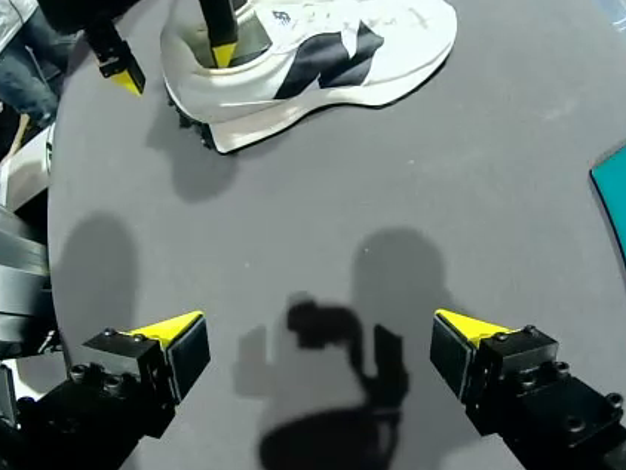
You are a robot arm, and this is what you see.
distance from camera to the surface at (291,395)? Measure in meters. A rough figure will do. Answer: Looks like 0.23 meters.
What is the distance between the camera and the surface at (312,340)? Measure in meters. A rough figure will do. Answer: Depth: 0.24 meters.
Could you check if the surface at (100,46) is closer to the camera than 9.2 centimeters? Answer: Nope.
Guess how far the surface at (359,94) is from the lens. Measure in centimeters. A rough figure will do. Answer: Approximately 26 centimeters.
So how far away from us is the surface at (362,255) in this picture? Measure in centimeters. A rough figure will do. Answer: I'd estimate 25 centimeters.
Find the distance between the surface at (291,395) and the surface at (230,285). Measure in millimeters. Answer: My estimate is 104 millimeters.
